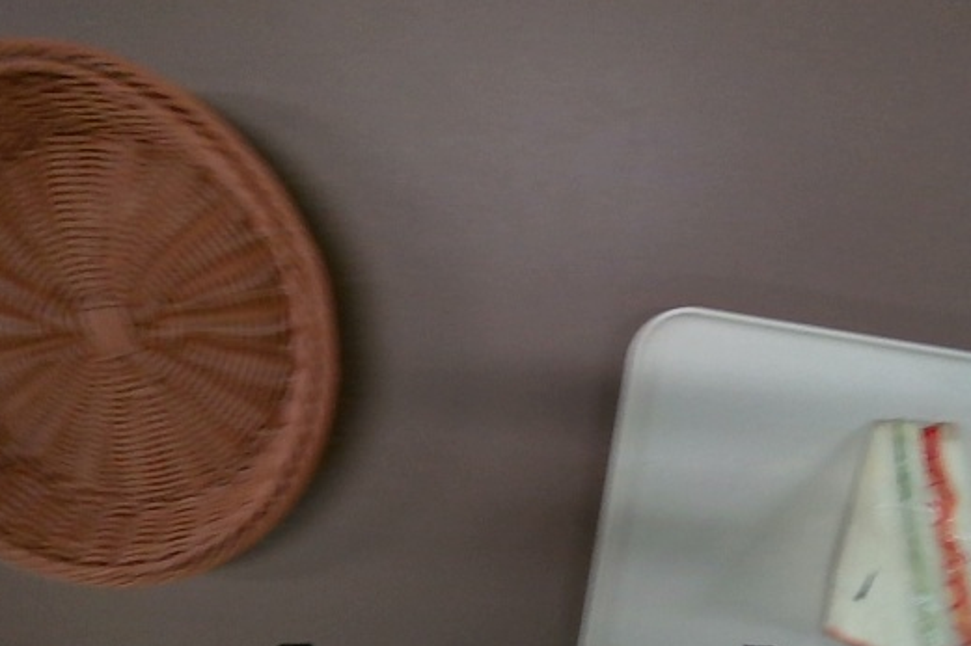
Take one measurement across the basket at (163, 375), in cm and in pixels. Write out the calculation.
True size ≈ 26.8 cm
Edges: (162, 82), (162, 579)
Size in pixels = 579 − 82 = 497 px
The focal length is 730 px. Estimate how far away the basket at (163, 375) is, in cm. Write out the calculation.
Depth = focal length × true size ÷ size in pixels = 730 × 26.8 ÷ 497 = 39.4 cm
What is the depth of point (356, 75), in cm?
40.0
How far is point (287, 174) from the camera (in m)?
0.412
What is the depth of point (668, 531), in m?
0.452
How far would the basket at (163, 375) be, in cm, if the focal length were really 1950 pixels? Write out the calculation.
Depth = focal length × true size ÷ size in pixels = 1950 × 26.8 ÷ 497 = 105.2 cm
